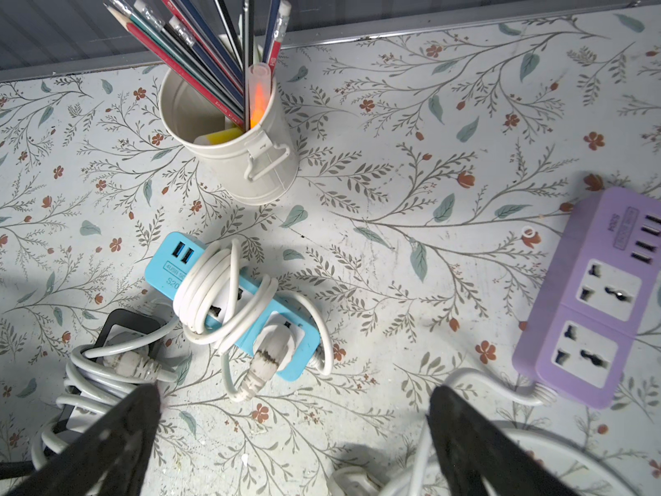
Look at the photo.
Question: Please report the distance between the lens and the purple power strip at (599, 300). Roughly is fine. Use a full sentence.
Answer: In this image, the depth of the purple power strip at (599, 300) is roughly 239 millimeters.

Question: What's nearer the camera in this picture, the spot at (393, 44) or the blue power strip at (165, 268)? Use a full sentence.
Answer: Comparing how far the spot at (393, 44) and the blue power strip at (165, 268) are from the camera, the nearer is the blue power strip at (165, 268).

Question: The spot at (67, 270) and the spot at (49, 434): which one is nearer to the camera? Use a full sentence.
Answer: Looking at the spot at (67, 270) and the spot at (49, 434), the camera sits closer to the spot at (49, 434).

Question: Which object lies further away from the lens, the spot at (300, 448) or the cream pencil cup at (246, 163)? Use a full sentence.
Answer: Out of the spot at (300, 448) and the cream pencil cup at (246, 163), the one further from the camera is the spot at (300, 448).

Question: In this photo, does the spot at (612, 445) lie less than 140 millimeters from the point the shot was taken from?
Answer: nope

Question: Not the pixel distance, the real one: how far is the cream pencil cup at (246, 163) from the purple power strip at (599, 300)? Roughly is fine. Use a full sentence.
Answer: The straight-line distance between the cream pencil cup at (246, 163) and the purple power strip at (599, 300) is 288 millimeters.

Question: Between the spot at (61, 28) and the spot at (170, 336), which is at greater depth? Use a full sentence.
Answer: Of the spot at (61, 28) and the spot at (170, 336), the one with the larger depth is the spot at (61, 28).

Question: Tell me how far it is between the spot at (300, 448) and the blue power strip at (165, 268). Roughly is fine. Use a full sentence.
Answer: The real-world distance between the spot at (300, 448) and the blue power strip at (165, 268) is approximately 192 millimeters.

